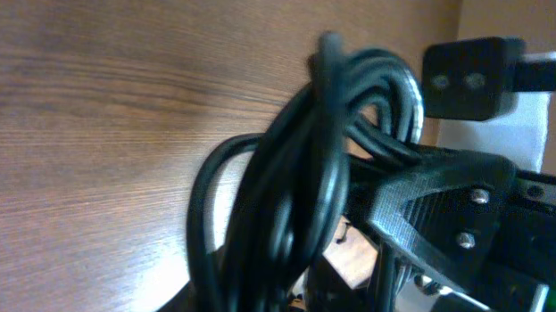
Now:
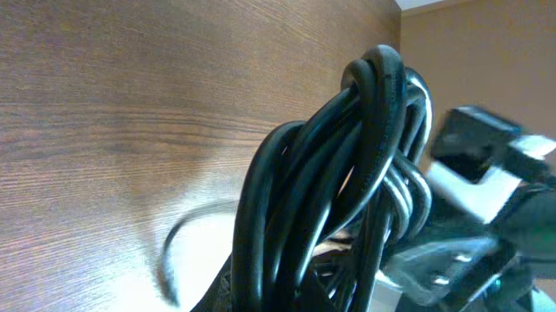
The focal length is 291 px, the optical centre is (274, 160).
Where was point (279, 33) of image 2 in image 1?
out of view
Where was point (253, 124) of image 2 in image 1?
[252, 91]
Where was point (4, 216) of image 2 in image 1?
out of view
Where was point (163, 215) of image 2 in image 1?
[121, 195]
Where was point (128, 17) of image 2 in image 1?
out of view
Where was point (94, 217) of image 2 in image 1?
[17, 192]
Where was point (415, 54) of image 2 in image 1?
[479, 21]
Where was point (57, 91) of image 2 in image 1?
out of view
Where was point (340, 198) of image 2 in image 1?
on the gripper
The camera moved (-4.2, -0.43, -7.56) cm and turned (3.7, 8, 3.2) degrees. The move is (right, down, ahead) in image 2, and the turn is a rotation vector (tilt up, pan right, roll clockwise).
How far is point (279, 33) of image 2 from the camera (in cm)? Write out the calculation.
Match in image 1: out of view, so can't triangulate
Estimated depth ≈ 41.7 cm
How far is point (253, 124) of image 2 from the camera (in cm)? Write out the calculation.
Match in image 1: (252, 91)
Lens distortion: small
Without the rotation = (252, 91) rotated by (-3.7, -8, -3.2) degrees = (208, 112)
Disparity in x = 208 - 253 = -45 px
Pixels from centre = 208 - 274 = -66 px
Depth = (focal length · move right - pixels from centre · move ahead) / disparity = (291 · (-4.2) - (-66) · (-7.56)) / (-45) = (-1222.2 - 498.96) / (-45) = -1721.16 / (-45) = 38.2 cm
